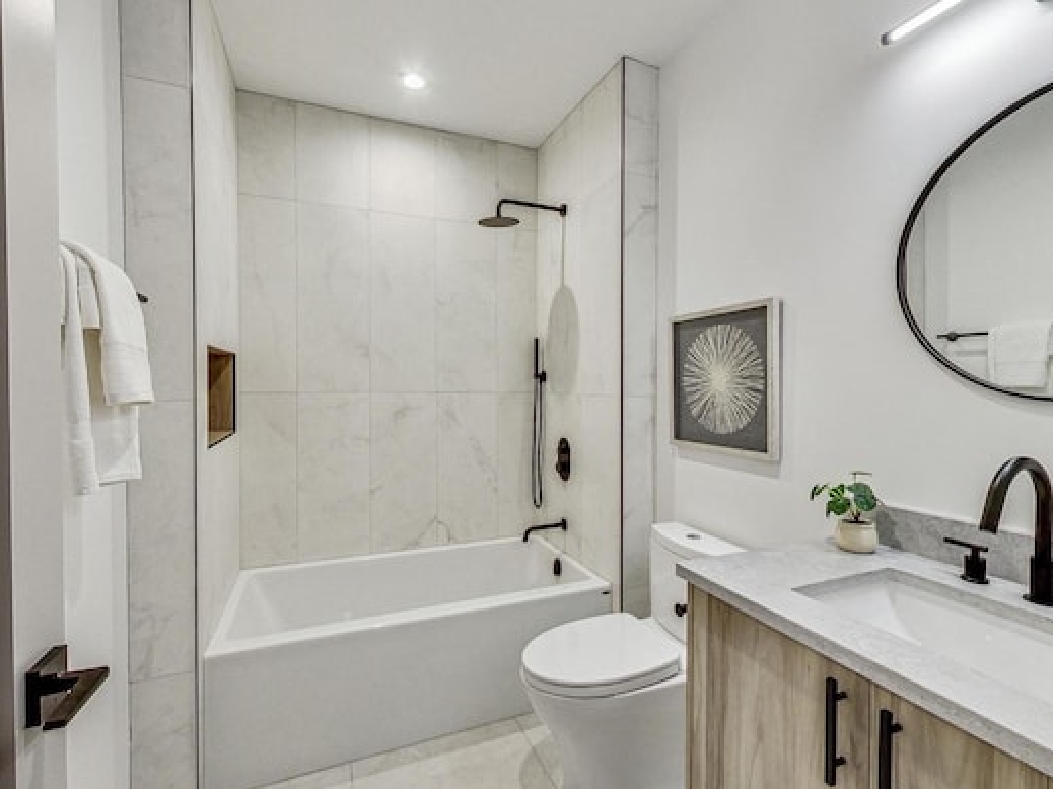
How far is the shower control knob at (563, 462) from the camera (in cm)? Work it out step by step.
Opposite edges: (564, 436), (564, 482)
True size ≈ 23.5 cm
Size in pixels = 482 - 436 = 46 px
Focal length ≈ 560 px
Depth = focal length * true size / size in pixels = 560 * 23.5 / 46 = 286.1 cm
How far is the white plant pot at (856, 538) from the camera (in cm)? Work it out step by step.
Opposite edges: (833, 536), (878, 536)
True size ≈ 11.4 cm
Size in pixels = 878 - 833 = 45 px
Depth = focal length * true size / size in pixels = 560 * 11.4 / 45 = 141.9 cm
